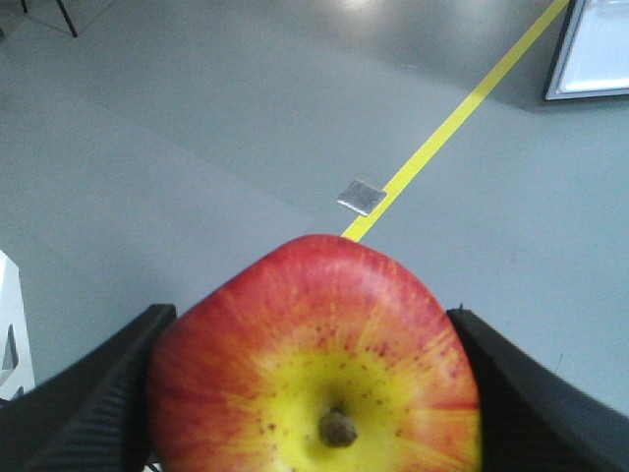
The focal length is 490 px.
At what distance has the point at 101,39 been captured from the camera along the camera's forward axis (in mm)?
2361

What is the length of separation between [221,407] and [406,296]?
0.04m

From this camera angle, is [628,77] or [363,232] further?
[628,77]

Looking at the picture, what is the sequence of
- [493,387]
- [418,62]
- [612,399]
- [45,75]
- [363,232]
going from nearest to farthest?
[493,387], [612,399], [363,232], [418,62], [45,75]

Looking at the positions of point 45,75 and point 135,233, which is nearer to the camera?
point 135,233

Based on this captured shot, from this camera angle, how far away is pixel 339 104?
71.93 inches

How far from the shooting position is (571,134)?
1583 mm

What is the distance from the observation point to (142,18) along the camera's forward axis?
2454 mm

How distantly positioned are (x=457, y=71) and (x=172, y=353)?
77.10 inches

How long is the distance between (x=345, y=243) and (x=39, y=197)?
1.83 meters

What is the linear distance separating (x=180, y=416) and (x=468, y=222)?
1.39m

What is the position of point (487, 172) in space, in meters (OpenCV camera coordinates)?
(0.540, -0.143, 1.517)

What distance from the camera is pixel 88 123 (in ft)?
6.31

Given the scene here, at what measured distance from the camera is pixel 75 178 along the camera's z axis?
1.72 m

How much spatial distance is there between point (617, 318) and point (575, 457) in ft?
4.30

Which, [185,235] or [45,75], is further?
[45,75]

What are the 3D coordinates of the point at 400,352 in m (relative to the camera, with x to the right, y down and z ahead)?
(0.017, 0.027, 0.098)

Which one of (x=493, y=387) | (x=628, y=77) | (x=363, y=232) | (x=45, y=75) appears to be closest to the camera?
(x=493, y=387)

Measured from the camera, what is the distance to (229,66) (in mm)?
2085

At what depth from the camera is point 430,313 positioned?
0.341ft

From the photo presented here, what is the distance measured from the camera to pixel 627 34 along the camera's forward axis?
4.738ft

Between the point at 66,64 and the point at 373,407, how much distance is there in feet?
8.36

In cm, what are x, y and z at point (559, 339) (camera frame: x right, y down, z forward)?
(57.5, 28.4, 114.9)
